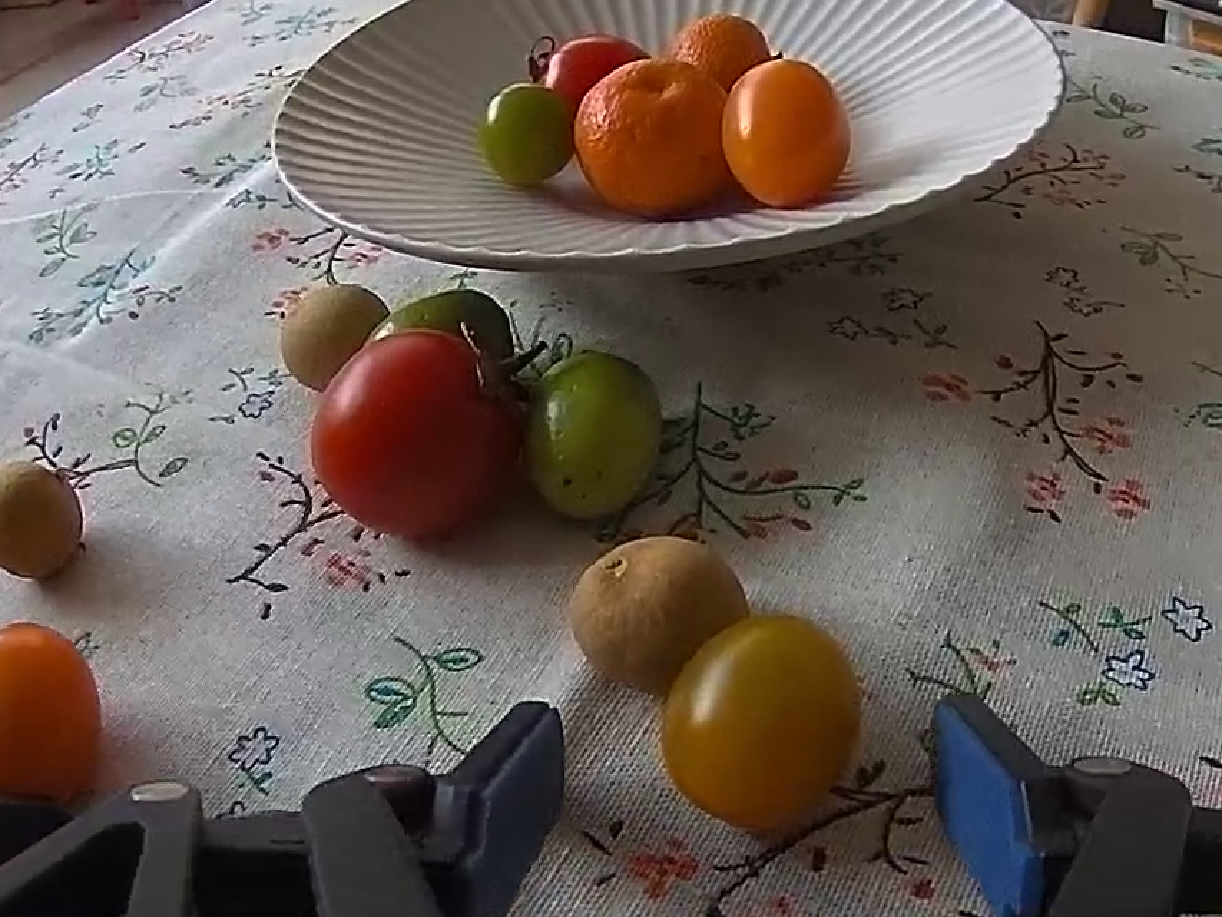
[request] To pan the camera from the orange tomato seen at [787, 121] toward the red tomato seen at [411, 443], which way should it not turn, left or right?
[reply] Right
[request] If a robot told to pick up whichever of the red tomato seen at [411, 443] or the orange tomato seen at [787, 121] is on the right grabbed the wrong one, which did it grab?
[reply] The red tomato
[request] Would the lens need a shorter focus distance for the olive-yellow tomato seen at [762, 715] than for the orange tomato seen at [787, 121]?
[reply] Yes
